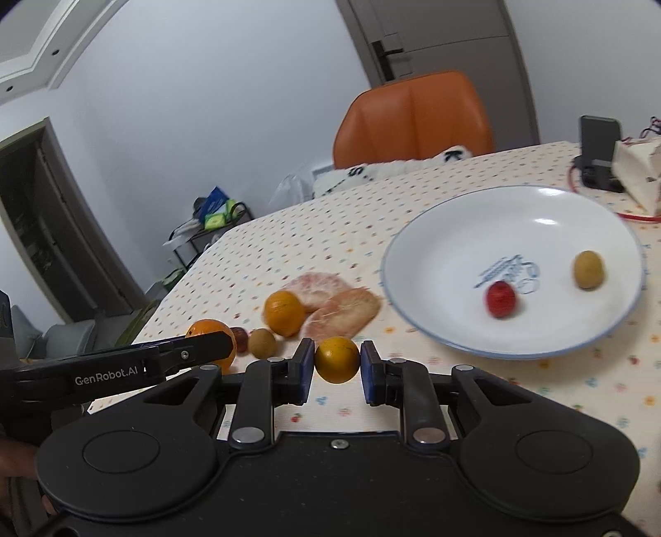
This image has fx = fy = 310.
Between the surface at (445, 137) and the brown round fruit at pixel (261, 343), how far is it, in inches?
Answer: approx 26.9 in
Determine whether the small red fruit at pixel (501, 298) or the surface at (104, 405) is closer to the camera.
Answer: The small red fruit at pixel (501, 298) sits closer.
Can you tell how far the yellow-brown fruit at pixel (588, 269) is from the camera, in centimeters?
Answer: It's 16.3 cm away.
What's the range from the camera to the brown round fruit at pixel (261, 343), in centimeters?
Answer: 24.4 cm or so.
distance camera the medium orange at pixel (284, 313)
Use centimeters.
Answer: It's roughly 25.2 cm from the lens.
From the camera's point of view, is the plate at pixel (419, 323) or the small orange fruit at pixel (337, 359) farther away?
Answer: It would be the plate.
